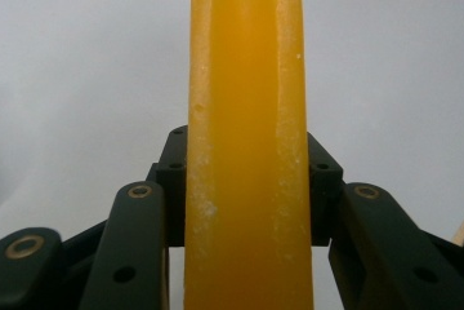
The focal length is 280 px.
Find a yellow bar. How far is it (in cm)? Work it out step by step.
Position in the image: (248, 258)
Endpoints: (188, 155), (307, 155)
Size in the image = 307 - 188 = 119 px
True size ≈ 3.2 cm
Depth = focal length * true size / size in the image = 280 * 3.2 / 119 = 7.5 cm
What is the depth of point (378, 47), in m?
0.22
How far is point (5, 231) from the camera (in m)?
0.18
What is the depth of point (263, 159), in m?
0.07
